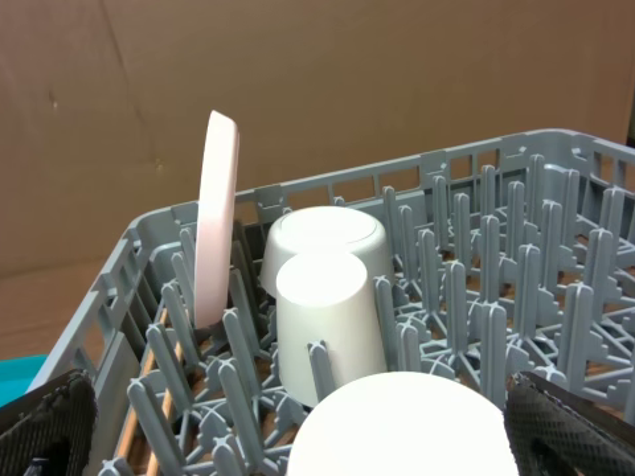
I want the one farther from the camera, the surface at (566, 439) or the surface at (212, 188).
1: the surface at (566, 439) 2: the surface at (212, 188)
2
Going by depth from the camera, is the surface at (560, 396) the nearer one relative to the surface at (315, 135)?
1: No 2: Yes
2
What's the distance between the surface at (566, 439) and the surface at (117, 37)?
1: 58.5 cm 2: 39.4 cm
1
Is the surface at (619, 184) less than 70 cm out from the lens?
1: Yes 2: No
1
